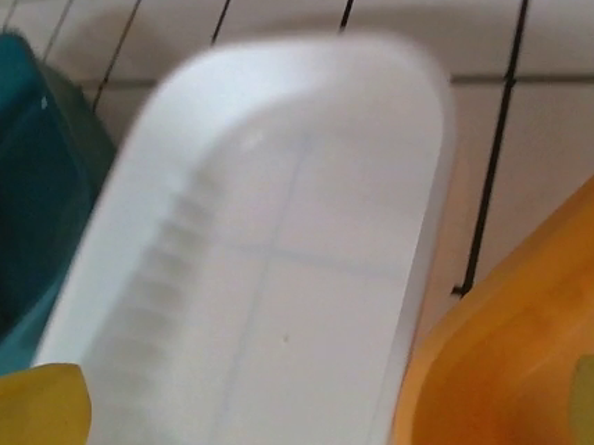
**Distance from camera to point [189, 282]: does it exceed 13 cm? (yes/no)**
Yes.

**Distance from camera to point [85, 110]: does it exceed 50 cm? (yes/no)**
No.

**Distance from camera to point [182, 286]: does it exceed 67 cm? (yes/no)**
No.

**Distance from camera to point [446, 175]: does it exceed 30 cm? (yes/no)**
No.

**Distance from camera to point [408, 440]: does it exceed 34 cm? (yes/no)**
No.

